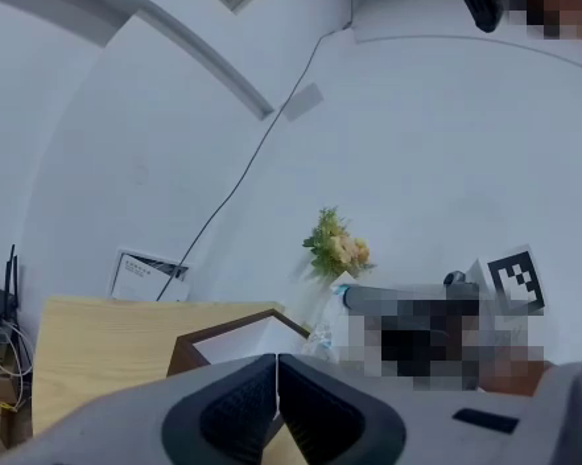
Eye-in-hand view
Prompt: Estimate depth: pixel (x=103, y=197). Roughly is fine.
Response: 50 centimetres

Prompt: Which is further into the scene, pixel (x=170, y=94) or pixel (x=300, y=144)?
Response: Pixel (x=300, y=144)

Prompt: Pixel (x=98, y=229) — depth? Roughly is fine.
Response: 51 centimetres

